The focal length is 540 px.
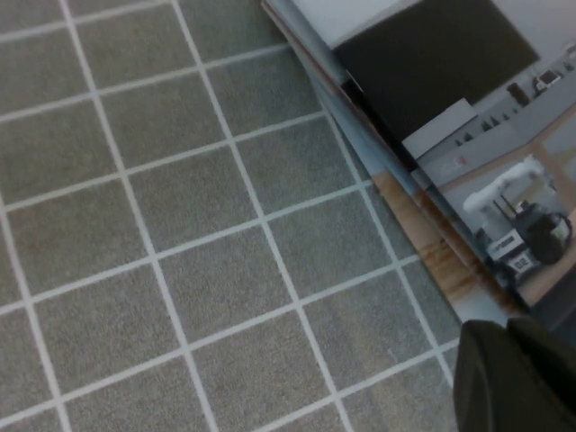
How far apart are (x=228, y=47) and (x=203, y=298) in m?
0.118

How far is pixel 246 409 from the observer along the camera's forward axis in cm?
20.6

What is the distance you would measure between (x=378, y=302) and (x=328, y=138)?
7.7cm

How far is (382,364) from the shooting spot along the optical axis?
0.219 m

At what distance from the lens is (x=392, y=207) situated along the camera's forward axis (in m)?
0.239

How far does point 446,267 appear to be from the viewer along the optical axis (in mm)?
234

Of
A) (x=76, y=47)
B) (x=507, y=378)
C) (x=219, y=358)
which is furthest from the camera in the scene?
(x=76, y=47)

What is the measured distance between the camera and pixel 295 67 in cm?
25.5

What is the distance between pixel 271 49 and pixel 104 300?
137mm

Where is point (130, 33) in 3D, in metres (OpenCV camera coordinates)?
(-0.069, -0.085, 0.245)

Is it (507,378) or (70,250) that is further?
(70,250)

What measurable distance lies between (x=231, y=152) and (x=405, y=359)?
113 mm

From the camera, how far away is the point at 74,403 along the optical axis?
19.6 centimetres

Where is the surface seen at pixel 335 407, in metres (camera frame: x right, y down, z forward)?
(0.020, 0.071, 0.211)

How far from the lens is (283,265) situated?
0.735 feet

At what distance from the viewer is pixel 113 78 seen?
23.8 centimetres

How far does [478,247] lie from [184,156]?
13.1 centimetres

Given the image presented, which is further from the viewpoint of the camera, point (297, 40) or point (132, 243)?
point (297, 40)

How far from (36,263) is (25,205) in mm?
24

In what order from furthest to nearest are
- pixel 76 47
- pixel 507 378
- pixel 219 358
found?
1. pixel 76 47
2. pixel 219 358
3. pixel 507 378

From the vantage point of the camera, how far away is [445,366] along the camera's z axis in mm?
224

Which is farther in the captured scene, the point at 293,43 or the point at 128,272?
the point at 293,43

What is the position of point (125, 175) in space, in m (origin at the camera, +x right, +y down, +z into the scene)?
(-0.066, -0.020, 0.226)
